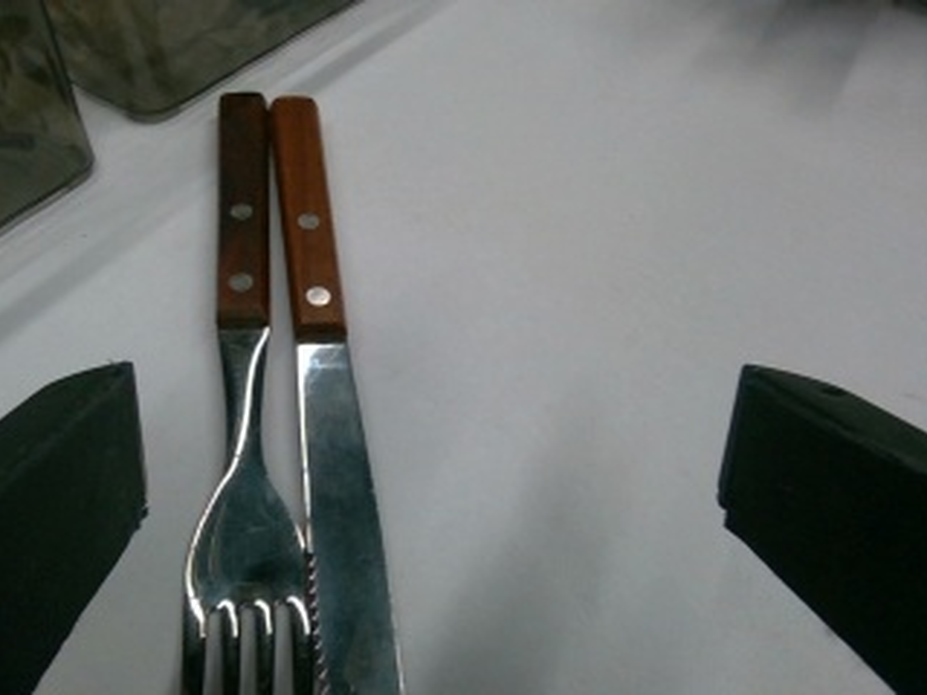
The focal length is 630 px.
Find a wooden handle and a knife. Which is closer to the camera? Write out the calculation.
Wooden handle: at (320, 319), depth ~ 15.4 cm
Knife: at (351, 612), depth ~ 12.0 cm
Compare the depths: 12.0 < 15.4
Answer: knife
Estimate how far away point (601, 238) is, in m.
0.193
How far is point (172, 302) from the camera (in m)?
0.166
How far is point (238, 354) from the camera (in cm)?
15.1
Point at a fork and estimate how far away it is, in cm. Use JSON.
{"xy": [247, 566], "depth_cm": 12.4}
